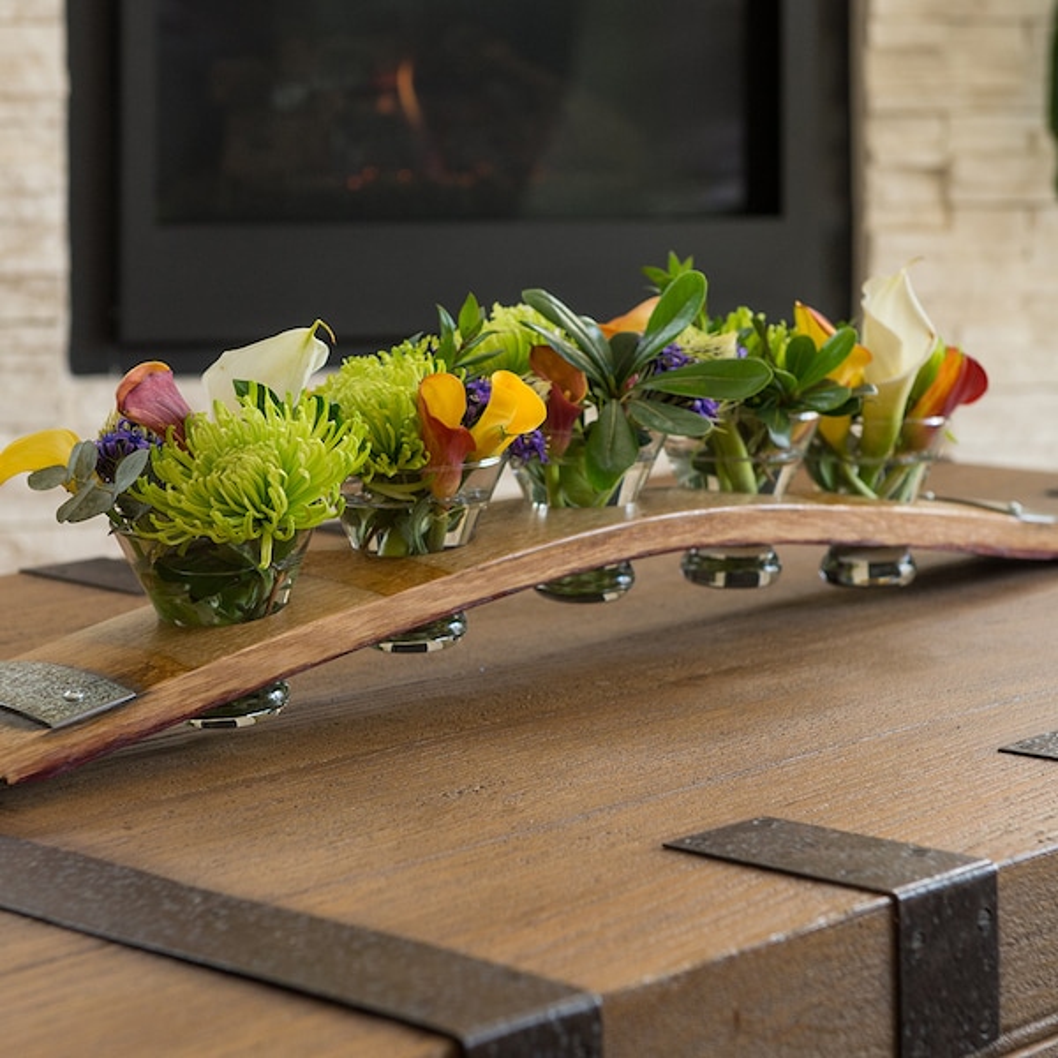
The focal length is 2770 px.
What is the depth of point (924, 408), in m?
1.432
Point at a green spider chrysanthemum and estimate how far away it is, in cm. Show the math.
Location: (249, 475)
Endpoints: (136, 522), (362, 439)
Span in pixels = sqrt((362 - 136)**2 + (522 - 439)**2) = 241 px
True span ~ 9.7 cm
Distance = focal length * true span / span in pixels = 2770 * 9.7 / 241 = 111.5 cm
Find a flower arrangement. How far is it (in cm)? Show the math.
Location: (621, 390)
Endpoints: (521, 469), (704, 302)
Span in pixels = sqrt((704 - 521)**2 + (469 - 302)**2) = 248 px
True span ~ 11.4 cm
Distance = focal length * true span / span in pixels = 2770 * 11.4 / 248 = 127.3 cm
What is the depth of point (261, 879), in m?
0.983
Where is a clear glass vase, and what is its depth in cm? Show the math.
Location: (219, 598)
Endpoints: (187, 543), (281, 707)
Span in pixels = sqrt((281 - 187)**2 + (707 - 543)**2) = 189 px
True span ~ 7.8 cm
Distance = focal length * true span / span in pixels = 2770 * 7.8 / 189 = 114.3 cm
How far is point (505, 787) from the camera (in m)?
1.078
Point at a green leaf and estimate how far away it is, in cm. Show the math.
Location: (711, 379)
Endpoints: (635, 387), (771, 374)
Span in pixels = sqrt((771 - 635)**2 + (387 - 374)**2) = 137 px
True span ~ 6.3 cm
Distance = focal length * true span / span in pixels = 2770 * 6.3 / 137 = 127.4 cm
